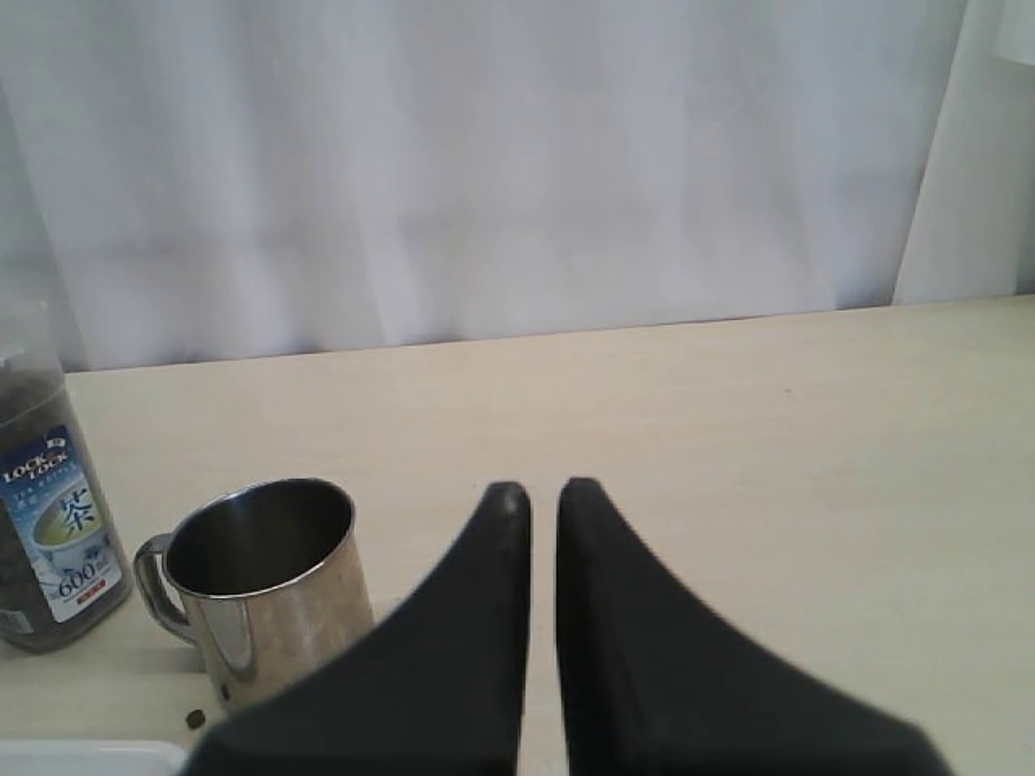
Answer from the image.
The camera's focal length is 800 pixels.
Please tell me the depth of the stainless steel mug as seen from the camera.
From where the picture was taken, the stainless steel mug is about 40.0 centimetres away.
